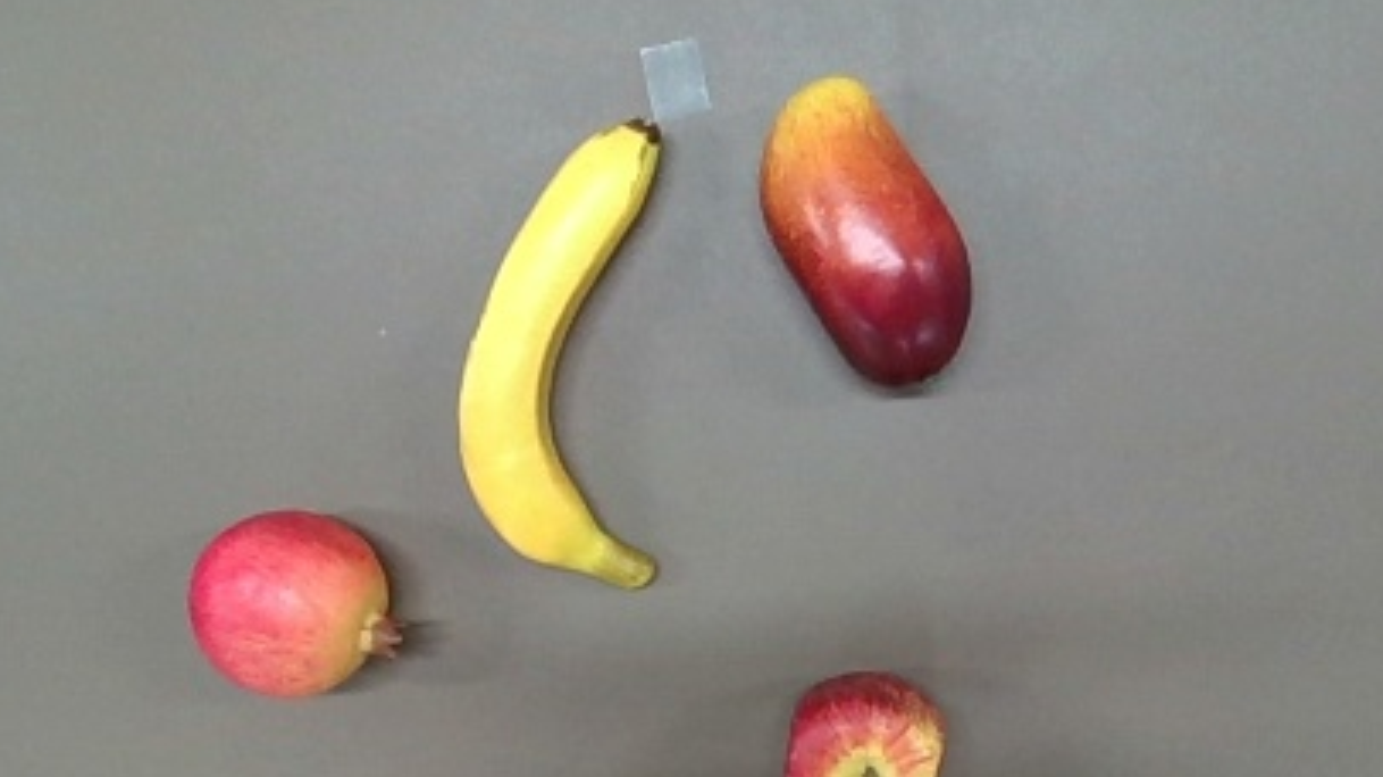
### Which direction should a lid resting on the banana be shifted in the image to cover the lookalike red fruit at (294, 584) instead, left or right?
left

### If this photo were rotated 90 degrees counterclockwise, would the banana be below or above the apple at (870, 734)?
below

### Suppose a robot must pull the lookalike red fruit at (294, 584), not push it, so it lines up with the image centre. Which side of the lookalike red fruit at (294, 584) should the gripper hold, left or right?
right

### In a y-up frame laid over the photo, is the y component of the offset vector from the apple toward the lookalike red fruit at (294, 584) negative or positive?
positive

